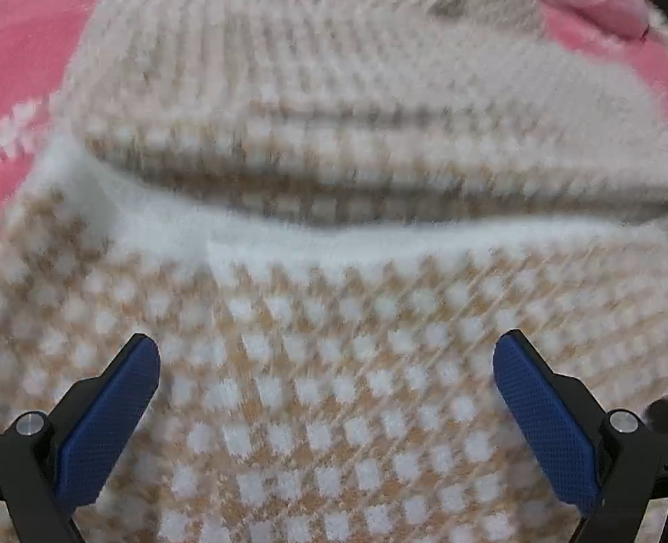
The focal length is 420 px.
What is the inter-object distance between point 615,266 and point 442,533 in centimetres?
12.6

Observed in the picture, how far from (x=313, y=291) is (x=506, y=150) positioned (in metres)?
0.11

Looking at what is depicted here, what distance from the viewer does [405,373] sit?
0.12 meters

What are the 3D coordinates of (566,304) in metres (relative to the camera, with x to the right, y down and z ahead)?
(0.084, 0.014, 0.135)

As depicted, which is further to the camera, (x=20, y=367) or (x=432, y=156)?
(x=432, y=156)

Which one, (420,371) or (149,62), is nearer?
(420,371)

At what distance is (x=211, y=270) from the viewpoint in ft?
0.43

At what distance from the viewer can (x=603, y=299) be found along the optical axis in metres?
0.14

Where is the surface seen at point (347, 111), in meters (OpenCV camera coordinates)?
(0.006, -0.069, 0.171)

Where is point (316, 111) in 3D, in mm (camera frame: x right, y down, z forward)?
(-7, -67, 166)

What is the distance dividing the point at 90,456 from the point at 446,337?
105 millimetres

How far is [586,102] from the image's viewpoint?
22.5 cm

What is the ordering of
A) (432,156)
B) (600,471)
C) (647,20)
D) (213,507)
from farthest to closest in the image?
(647,20)
(432,156)
(213,507)
(600,471)

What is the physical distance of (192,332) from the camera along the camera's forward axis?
0.12 m

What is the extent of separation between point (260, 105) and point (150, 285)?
85 mm

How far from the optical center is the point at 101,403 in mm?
78

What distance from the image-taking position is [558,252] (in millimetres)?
145

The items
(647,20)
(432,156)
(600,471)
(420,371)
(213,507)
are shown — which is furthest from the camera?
(647,20)

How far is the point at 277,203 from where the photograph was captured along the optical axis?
0.15 m

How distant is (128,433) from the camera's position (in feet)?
0.29

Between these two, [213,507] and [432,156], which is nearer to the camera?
[213,507]

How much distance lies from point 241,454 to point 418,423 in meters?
0.05

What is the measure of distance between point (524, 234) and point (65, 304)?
0.16 meters
